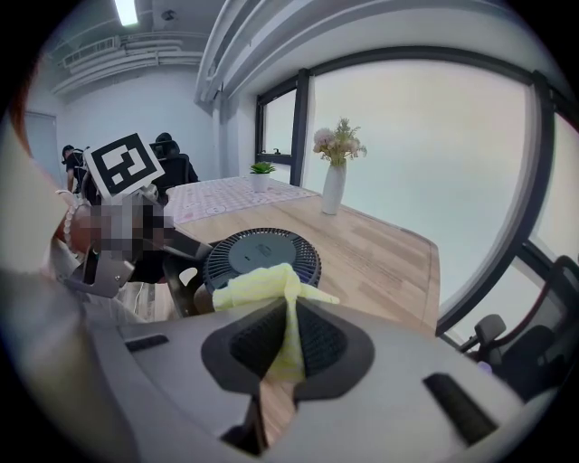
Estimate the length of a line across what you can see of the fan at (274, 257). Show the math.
Real size ≈ 13.9 cm
Endpoints: (204, 262), (318, 255)
Size in pixels = √((318 − 204)² + (262 − 255)²) = 114 px
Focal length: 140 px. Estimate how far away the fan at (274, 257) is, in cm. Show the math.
Depth = focal length × real size ÷ size in pixels = 140 × 13.9 ÷ 114 = 17.1 cm
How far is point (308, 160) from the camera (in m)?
1.271
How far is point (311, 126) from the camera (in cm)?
109.6
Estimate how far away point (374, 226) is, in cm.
44.8
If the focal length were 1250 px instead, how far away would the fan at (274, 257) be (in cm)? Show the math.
Depth = focal length × real size ÷ size in pixels = 1250 × 13.9 ÷ 114 = 152.4 cm
